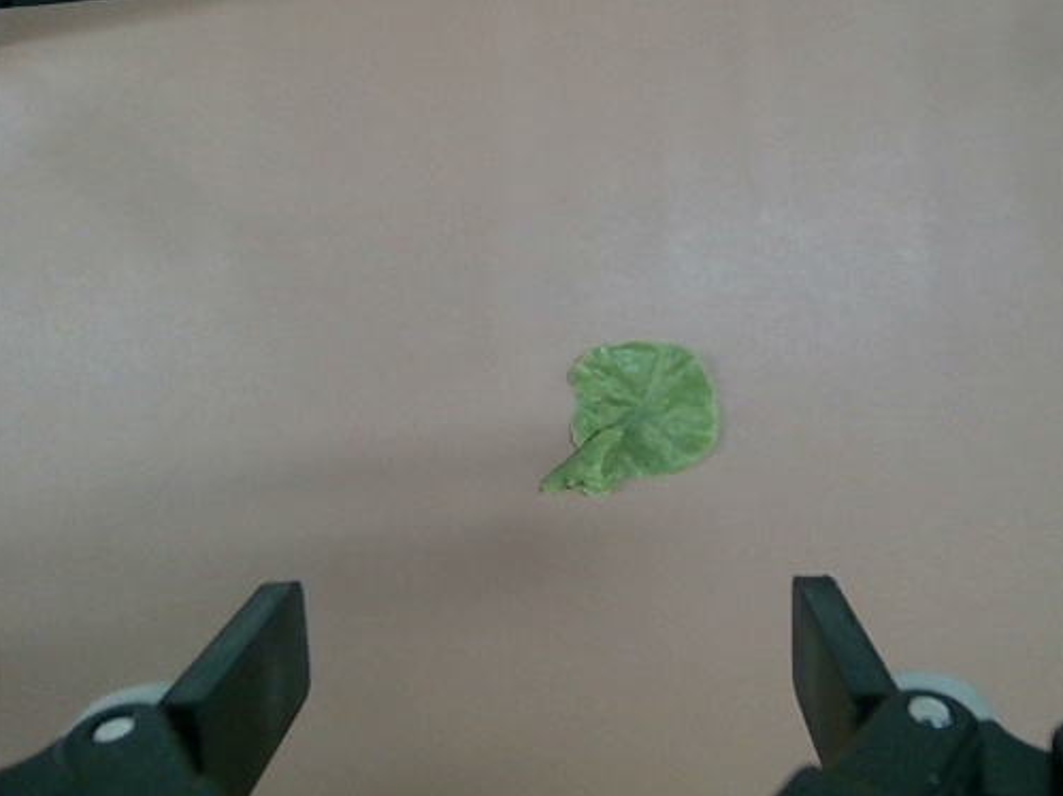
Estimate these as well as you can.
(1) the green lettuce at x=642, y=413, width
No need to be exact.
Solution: 11 cm.
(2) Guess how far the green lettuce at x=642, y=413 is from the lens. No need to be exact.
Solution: 62 cm.
